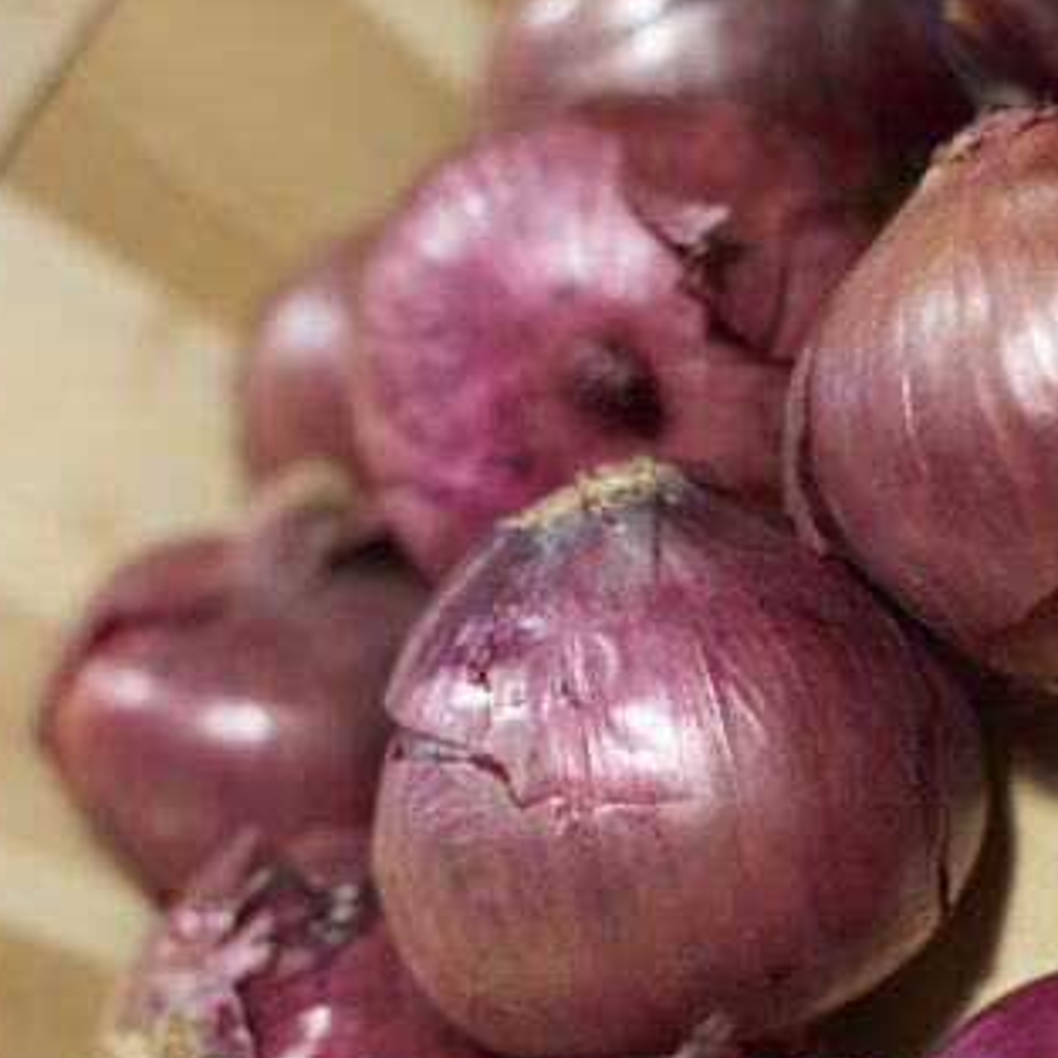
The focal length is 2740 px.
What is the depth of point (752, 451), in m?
0.423
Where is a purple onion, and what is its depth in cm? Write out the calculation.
Pixel: (664, 779)
Edge pixels: (380, 812), (975, 738)
Span in pixels = sqrt((975 - 380)**2 + (812 - 738)**2) = 600 px
Physical span ~ 8.0 cm
Distance from the camera = focal length * physical span / span in pixels = 2740 * 8.0 / 600 = 36.5 cm
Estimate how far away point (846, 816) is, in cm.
35.8
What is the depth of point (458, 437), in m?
0.437
